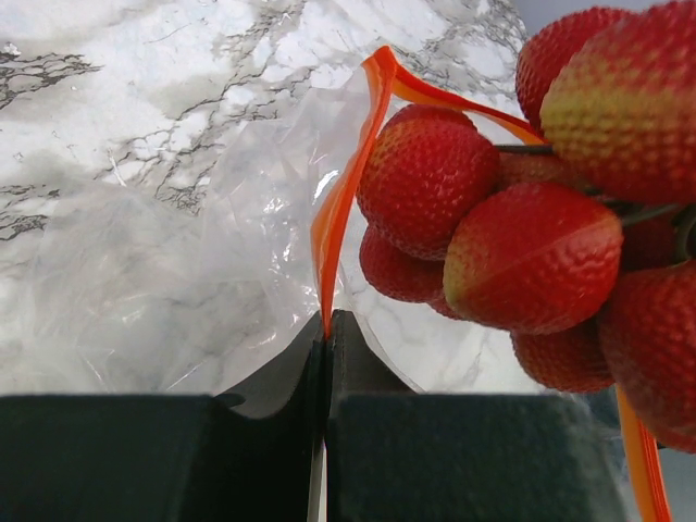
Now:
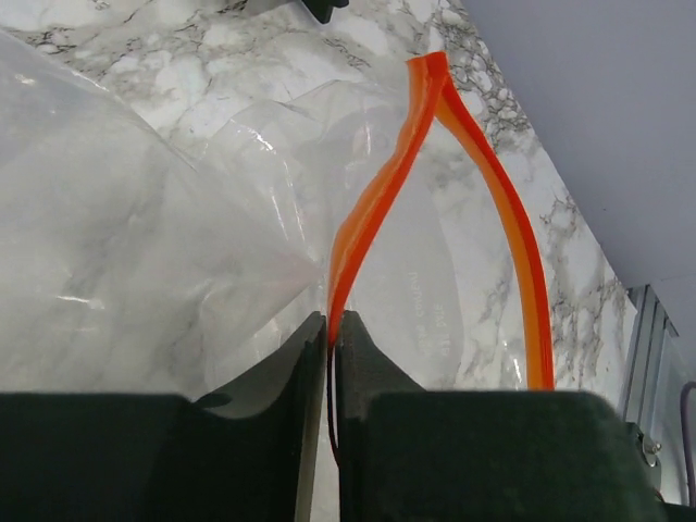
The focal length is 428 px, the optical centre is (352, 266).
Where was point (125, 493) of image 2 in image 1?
on the gripper
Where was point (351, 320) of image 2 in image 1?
on the gripper
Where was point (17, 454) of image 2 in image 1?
on the gripper
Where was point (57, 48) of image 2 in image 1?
out of view
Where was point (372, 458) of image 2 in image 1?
on the gripper
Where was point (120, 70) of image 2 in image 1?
out of view
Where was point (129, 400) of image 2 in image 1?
on the gripper
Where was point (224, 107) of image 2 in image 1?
out of view
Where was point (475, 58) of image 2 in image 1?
[513, 28]
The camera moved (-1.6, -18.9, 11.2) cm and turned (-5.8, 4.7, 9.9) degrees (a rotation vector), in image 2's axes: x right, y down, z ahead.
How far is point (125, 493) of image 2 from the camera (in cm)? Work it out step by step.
Same point in image 1: it moves with the camera, so can't triangulate
Depth by eye ~ 2.9 cm
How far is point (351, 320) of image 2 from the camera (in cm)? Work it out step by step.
Same point in image 1: it moves with the camera, so can't triangulate
Depth by eye ~ 13.1 cm
